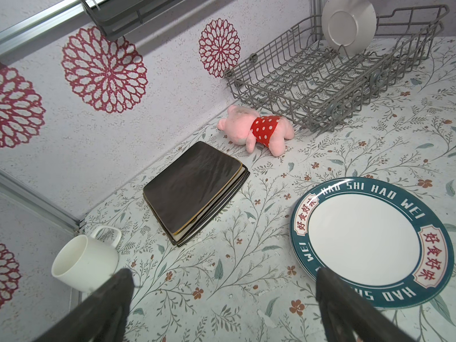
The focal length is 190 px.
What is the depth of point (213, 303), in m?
0.32
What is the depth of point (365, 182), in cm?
31.8
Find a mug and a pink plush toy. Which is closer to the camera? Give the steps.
Mug: pixel (84, 266), depth ~ 37.6 cm
Pink plush toy: pixel (247, 128), depth ~ 49.4 cm
Compare the depths: 37.6 < 49.4
Answer: mug
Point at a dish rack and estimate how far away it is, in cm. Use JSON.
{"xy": [299, 79], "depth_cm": 65.8}
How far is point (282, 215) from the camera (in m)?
0.37
